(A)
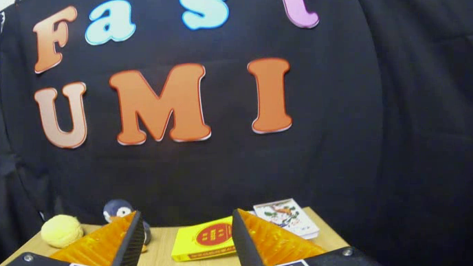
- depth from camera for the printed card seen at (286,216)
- 26.1 in
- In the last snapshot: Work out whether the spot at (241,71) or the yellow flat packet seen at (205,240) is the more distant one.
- the spot at (241,71)
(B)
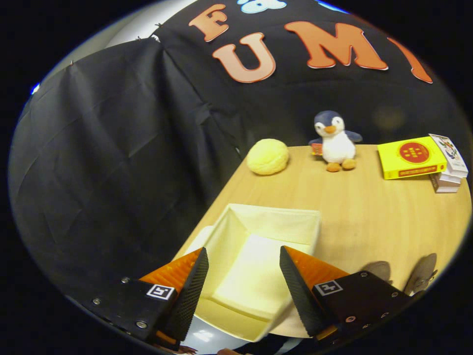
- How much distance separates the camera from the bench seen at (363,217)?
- 12.2 in
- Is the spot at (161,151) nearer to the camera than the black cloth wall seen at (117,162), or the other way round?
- the black cloth wall seen at (117,162)
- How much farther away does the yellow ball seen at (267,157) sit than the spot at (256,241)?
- 7.4 in
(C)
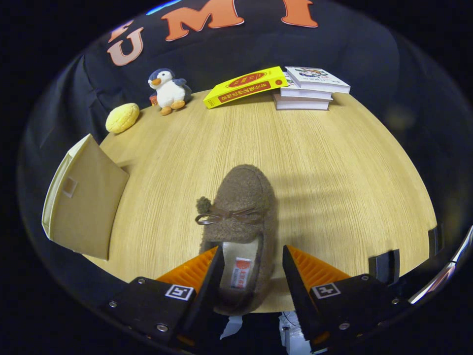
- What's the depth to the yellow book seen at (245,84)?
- 15.3 in
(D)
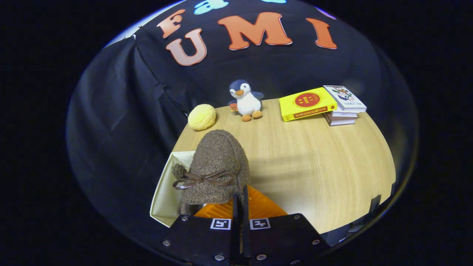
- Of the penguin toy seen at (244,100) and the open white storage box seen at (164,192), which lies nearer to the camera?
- the open white storage box
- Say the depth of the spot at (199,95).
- 33.8 in
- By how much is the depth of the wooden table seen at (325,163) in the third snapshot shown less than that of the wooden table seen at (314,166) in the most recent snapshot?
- 3.2 in
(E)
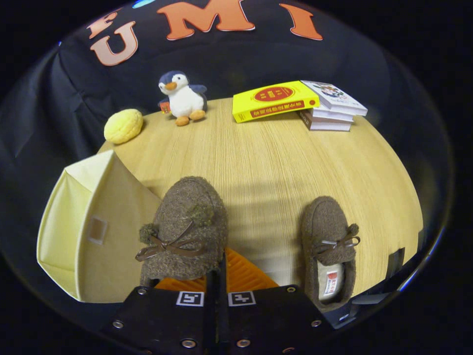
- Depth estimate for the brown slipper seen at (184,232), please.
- 4.4 in
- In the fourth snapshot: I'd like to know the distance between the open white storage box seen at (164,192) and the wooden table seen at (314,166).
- 19.6 in
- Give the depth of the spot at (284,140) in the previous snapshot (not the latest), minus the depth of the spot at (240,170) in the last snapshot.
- 4.1 in
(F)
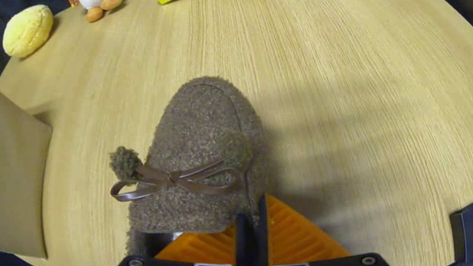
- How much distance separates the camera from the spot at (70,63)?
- 16.0 in
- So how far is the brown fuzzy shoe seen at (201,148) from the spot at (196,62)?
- 8.6 in
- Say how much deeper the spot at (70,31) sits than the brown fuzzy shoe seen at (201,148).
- 13.2 in
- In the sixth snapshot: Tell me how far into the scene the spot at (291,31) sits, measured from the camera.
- 12.2 in
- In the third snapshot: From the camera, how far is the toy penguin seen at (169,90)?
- 18.8 in
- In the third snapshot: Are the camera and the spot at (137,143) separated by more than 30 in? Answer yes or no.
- no
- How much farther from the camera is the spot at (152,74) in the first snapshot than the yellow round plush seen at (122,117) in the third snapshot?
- 10.2 in
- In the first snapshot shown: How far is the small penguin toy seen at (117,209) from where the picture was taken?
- 23.7 in
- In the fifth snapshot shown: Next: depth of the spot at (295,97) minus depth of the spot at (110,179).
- 8.3 in
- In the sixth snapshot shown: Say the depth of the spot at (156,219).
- 4.6 in
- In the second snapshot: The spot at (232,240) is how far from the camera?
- 13.7 in
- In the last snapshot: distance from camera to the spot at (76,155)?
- 11.9 in
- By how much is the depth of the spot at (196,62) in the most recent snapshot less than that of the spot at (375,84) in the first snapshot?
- 21.1 in
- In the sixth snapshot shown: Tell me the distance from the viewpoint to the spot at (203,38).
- 13.5 in
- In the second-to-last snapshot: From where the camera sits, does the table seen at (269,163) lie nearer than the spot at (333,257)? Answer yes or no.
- no
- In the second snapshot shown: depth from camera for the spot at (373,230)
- 10.5 in
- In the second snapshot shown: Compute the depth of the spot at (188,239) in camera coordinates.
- 20.4 in
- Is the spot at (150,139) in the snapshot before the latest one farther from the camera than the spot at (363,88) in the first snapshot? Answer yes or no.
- no
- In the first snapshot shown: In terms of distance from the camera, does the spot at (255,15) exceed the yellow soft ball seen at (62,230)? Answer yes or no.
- yes
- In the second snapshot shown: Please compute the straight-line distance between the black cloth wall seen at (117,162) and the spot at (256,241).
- 29.8 in
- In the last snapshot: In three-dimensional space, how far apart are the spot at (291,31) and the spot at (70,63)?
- 16.6 in
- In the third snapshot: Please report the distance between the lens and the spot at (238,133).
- 14.5 in
